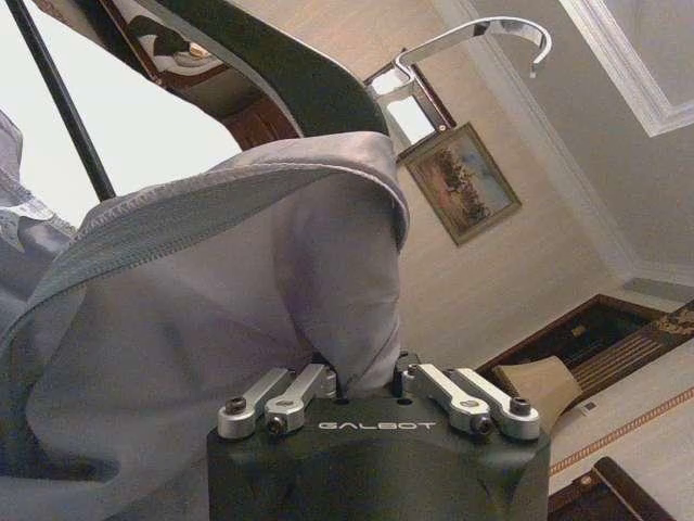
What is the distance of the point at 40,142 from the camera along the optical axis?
0.546m

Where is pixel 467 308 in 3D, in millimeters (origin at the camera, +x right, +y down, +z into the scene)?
(1063, 385, 3573)

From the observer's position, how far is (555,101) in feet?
10.143

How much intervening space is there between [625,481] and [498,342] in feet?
6.396

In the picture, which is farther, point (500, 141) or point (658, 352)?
point (500, 141)

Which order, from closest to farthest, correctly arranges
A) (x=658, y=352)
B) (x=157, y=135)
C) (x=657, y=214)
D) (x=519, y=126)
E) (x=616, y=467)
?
(x=157, y=135)
(x=616, y=467)
(x=658, y=352)
(x=657, y=214)
(x=519, y=126)

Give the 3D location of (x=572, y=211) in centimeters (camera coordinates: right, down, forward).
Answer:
(188.3, -42.5, 344.7)

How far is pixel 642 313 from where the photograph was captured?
2792mm

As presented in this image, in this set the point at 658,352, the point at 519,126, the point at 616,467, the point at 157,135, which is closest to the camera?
the point at 157,135

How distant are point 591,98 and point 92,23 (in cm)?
354.8

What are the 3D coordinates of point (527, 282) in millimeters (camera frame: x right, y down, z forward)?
(1546, 164, 3517)

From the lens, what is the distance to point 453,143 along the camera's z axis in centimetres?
347.1

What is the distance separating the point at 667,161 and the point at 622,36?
0.751 m

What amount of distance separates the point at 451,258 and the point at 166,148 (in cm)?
291.8

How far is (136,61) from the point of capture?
3234 millimetres

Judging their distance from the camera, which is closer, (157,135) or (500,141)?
(157,135)

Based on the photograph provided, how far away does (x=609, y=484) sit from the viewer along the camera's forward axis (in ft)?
5.501

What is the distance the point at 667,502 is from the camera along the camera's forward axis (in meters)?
1.562

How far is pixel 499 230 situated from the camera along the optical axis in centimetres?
350.3

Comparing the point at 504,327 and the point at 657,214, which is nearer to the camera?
the point at 657,214

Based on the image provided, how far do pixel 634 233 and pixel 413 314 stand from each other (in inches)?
70.84

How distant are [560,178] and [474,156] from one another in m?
0.716

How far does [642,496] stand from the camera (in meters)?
1.550
